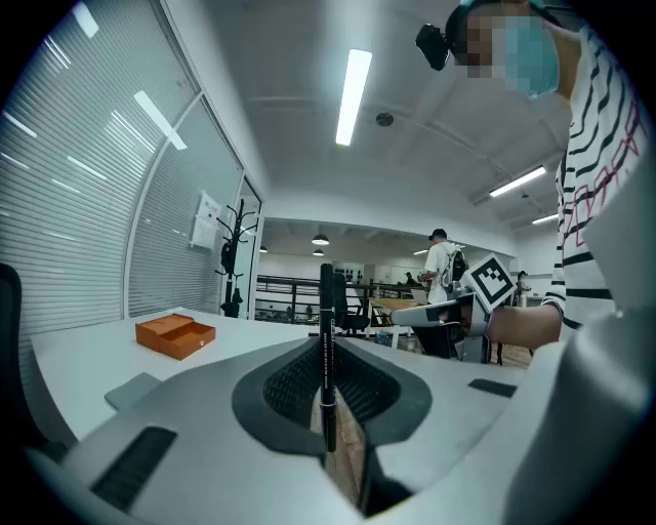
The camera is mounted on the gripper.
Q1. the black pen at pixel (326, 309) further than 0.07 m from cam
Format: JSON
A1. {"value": true}

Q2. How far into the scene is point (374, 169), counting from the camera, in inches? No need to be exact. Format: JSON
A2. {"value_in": 115}

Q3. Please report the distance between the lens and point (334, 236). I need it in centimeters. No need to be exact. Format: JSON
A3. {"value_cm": 452}

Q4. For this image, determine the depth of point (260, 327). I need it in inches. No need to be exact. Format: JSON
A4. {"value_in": 34}

